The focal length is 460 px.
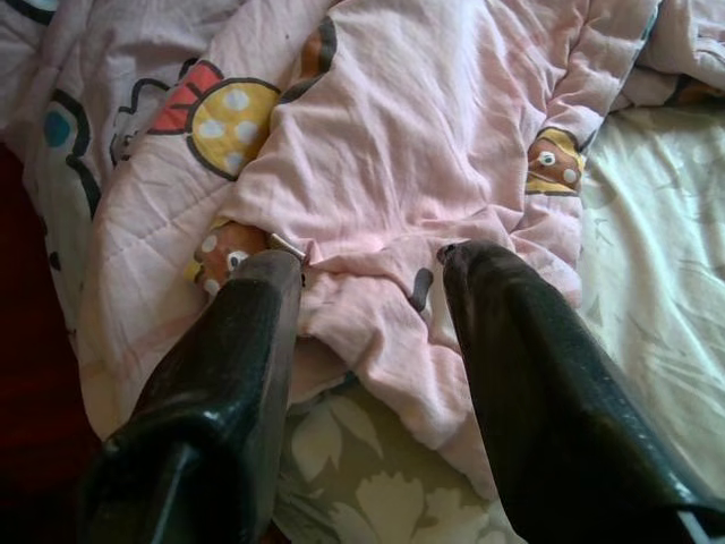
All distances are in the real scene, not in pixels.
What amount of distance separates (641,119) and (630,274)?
0.586 ft

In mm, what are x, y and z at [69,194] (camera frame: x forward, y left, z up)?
(344, 218, 55)

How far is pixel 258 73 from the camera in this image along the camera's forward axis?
0.945ft

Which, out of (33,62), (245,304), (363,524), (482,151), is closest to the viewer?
(245,304)

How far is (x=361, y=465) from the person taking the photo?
0.243 m

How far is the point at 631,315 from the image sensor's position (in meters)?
0.265

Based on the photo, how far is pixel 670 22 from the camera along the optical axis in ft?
1.175

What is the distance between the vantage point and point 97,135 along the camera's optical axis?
33.2 centimetres

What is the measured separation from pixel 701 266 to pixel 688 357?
78 millimetres

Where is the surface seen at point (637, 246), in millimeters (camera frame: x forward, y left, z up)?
(299, -187, 14)

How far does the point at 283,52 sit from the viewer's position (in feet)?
0.974

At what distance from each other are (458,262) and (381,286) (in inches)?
4.96

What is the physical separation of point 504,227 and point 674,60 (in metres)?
0.235

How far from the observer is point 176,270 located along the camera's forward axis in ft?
0.816

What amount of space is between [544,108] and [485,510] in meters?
0.282

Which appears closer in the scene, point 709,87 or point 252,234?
point 252,234

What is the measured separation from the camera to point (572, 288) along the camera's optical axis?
254 millimetres

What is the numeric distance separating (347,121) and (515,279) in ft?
0.686

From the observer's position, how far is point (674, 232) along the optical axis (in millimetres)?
308

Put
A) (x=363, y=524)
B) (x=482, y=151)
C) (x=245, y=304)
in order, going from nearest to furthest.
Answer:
(x=245, y=304) → (x=363, y=524) → (x=482, y=151)

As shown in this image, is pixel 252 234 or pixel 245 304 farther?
pixel 252 234

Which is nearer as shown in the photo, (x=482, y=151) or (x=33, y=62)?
(x=482, y=151)

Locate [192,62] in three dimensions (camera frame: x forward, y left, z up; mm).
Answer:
(348, 127, 157)
